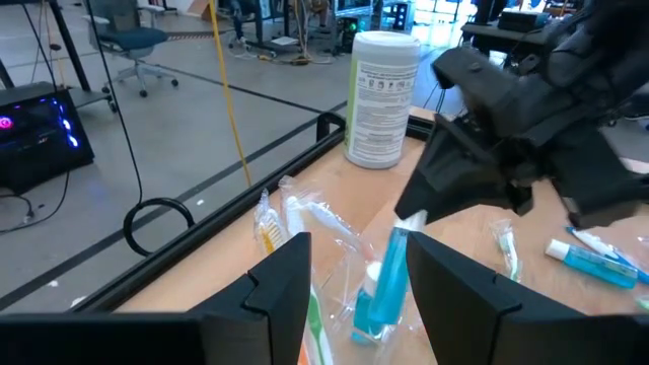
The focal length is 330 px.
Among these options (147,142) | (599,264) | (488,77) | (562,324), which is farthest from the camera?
(147,142)

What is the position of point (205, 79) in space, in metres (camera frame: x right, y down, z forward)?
(-1.342, -1.170, 3.604)

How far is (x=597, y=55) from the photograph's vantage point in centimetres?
19.0

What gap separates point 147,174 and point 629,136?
370.7 cm

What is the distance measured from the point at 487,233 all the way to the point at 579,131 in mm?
289

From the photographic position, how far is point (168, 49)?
4504mm

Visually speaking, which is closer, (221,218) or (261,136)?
(221,218)

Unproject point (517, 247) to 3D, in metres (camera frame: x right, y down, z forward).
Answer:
(0.256, 0.084, 0.439)

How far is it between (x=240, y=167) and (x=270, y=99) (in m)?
1.236

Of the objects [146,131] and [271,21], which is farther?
[271,21]

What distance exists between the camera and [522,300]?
2.43 inches

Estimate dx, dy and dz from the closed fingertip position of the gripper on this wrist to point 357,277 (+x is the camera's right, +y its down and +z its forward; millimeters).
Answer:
(26, 89, 278)

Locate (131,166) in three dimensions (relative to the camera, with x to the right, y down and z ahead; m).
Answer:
(-1.278, -0.124, 2.130)

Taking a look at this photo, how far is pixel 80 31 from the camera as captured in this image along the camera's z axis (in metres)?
3.246

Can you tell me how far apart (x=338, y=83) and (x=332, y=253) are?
3.469 m

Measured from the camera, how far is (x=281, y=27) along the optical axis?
4.981 meters

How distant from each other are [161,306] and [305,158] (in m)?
0.326

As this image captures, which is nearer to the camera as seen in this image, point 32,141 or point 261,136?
point 32,141

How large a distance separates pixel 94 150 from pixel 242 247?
242.9cm

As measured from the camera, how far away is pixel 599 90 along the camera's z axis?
19.3 cm

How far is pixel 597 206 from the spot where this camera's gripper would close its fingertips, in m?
0.165

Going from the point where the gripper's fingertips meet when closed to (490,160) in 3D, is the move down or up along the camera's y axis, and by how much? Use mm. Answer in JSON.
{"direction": "up", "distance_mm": 35}

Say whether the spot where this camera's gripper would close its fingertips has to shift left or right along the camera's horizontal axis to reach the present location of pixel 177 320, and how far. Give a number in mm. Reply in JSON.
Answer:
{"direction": "left", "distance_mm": 26}

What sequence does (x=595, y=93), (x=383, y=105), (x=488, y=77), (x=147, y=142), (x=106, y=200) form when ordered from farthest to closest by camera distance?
(x=147, y=142) → (x=106, y=200) → (x=383, y=105) → (x=595, y=93) → (x=488, y=77)

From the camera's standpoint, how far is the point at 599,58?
0.190 metres

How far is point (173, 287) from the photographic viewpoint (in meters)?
0.366

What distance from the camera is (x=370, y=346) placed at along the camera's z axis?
31.8 centimetres
